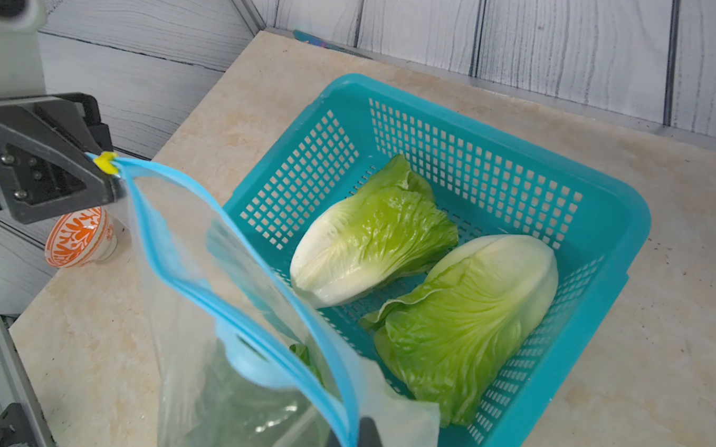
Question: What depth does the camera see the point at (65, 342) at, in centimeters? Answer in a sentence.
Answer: In camera coordinates, the point at (65, 342) has a depth of 54.0 centimeters.

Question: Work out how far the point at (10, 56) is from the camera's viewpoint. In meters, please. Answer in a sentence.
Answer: The point at (10, 56) lies at roughly 0.196 meters from the camera.

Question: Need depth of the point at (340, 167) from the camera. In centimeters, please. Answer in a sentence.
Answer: The camera sees the point at (340, 167) at a depth of 46.1 centimeters.

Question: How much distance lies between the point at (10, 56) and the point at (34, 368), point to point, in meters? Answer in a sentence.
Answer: The estimated distance from the point at (34, 368) to the point at (10, 56) is 0.542 meters.

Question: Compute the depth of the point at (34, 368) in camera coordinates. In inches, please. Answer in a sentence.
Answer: The point at (34, 368) lies at roughly 21.1 inches from the camera.

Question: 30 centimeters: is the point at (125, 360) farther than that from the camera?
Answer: yes

